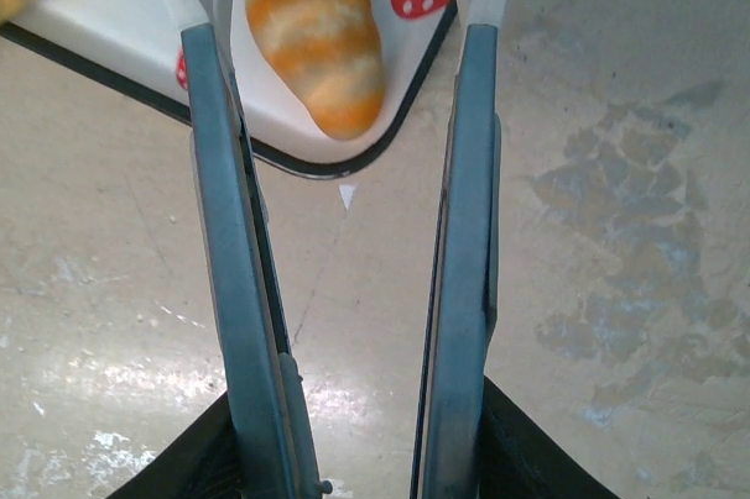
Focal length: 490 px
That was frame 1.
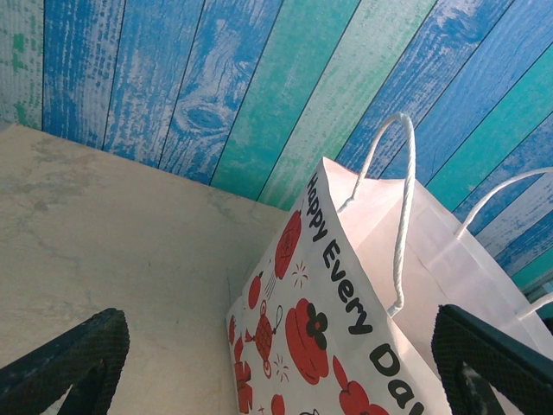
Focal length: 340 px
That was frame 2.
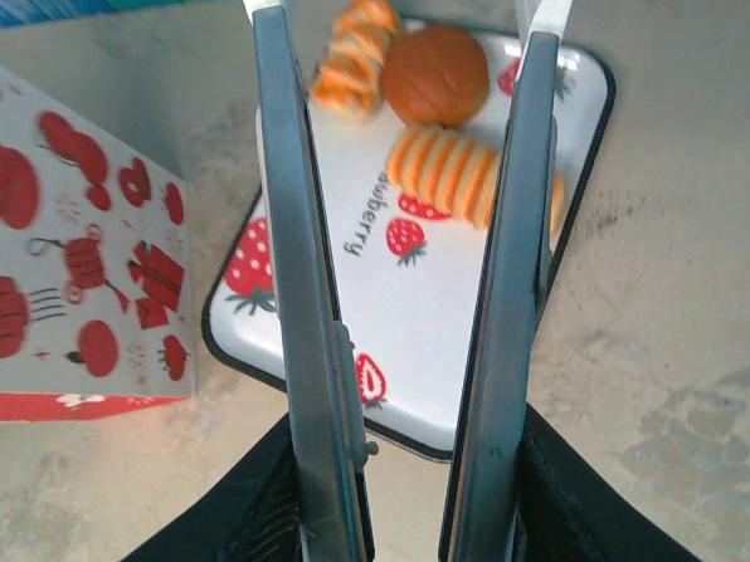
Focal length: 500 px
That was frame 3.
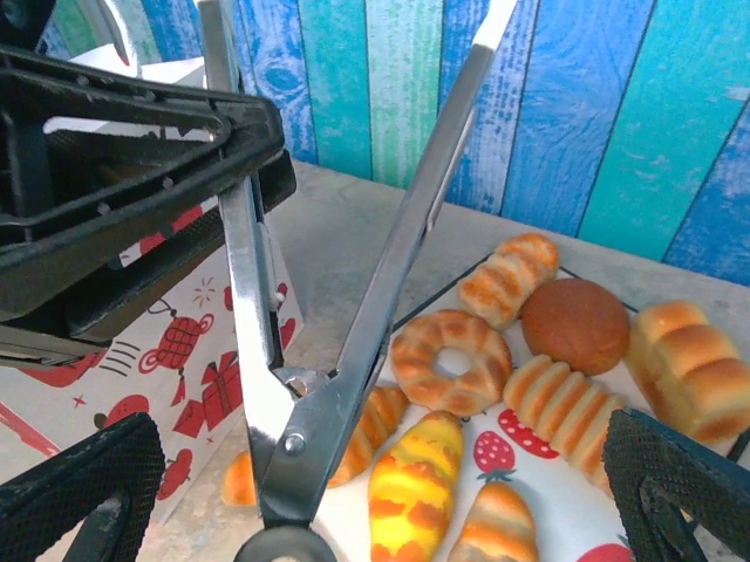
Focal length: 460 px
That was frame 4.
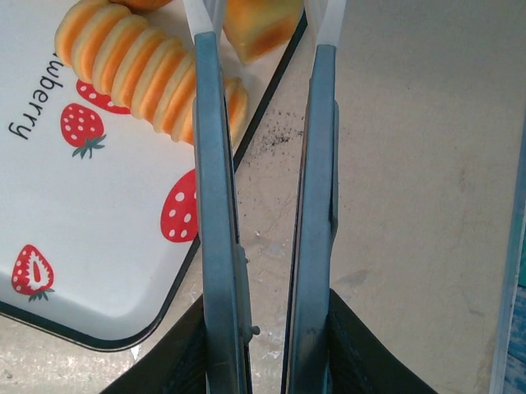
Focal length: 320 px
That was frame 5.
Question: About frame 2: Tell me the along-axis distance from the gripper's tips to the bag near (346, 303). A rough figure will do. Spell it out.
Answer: Eight centimetres.

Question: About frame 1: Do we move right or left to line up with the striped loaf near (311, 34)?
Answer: Left.

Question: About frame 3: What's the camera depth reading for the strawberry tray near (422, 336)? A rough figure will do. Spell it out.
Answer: Thirty-nine centimetres.

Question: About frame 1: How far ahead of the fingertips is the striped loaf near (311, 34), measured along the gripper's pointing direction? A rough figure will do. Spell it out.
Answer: Seventeen centimetres.

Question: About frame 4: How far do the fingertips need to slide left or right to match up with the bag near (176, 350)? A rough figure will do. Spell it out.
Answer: Left fourteen centimetres.

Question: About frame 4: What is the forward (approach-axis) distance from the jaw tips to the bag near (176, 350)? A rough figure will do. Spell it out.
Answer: Eighteen centimetres.

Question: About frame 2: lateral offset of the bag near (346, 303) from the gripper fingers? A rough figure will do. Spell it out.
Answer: Right four centimetres.

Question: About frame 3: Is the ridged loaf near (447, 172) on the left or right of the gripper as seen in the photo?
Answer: Right.

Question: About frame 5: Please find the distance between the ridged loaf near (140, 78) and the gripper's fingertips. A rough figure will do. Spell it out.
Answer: Nineteen centimetres.

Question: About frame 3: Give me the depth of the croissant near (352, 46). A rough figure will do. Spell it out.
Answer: Forty-two centimetres.

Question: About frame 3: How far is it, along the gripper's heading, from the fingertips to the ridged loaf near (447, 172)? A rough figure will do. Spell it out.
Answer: Thirty centimetres.

